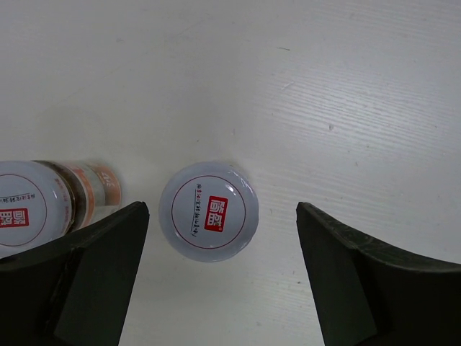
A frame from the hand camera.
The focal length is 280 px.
What's the actual width across the white-lidded jar seen at (209, 209)? Give it in millimeters. No need to be exact.
59 mm
